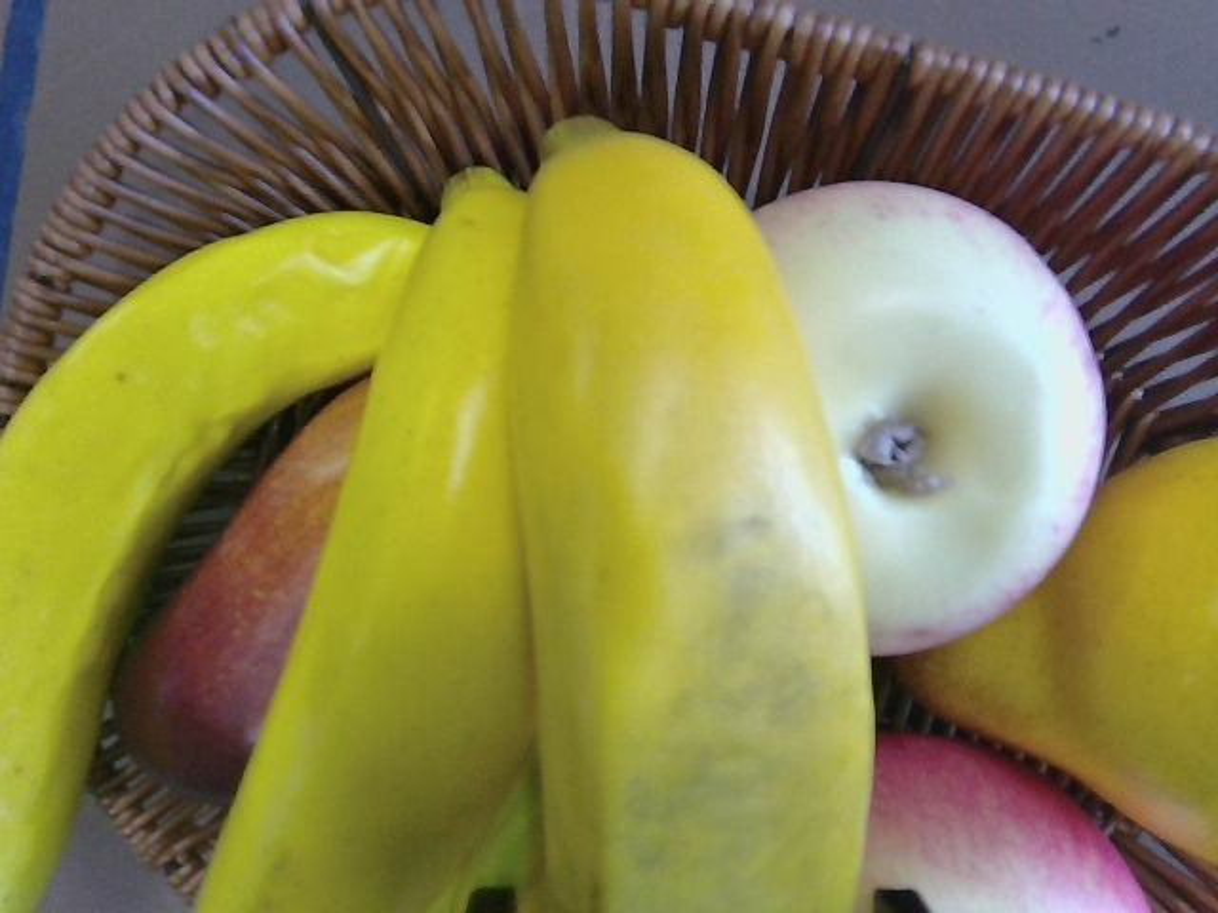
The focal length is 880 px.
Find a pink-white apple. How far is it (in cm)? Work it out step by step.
Position in the image: (948, 347)
Opposite edges: (898, 183), (1010, 604)
Apparent size = √((1010 - 898)² + (604 - 183)²) = 436 px
True size ≈ 6.7 cm
Depth = focal length · true size / apparent size = 880 · 6.7 / 436 = 13.5 cm
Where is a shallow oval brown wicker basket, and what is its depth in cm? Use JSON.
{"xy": [314, 105], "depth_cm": 17.9}
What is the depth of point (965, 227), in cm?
13.1
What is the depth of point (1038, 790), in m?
0.163
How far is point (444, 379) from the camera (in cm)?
12.5
